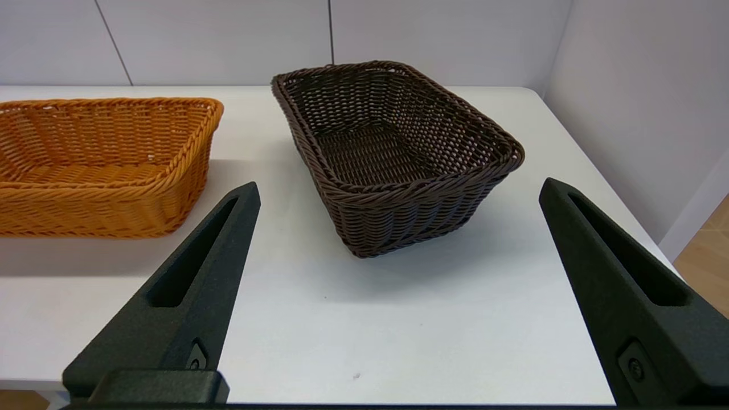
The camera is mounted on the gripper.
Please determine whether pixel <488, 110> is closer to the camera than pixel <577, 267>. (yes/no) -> no
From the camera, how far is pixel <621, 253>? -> 0.092 metres
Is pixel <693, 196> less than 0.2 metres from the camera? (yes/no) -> no
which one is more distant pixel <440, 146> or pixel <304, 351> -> pixel <440, 146>
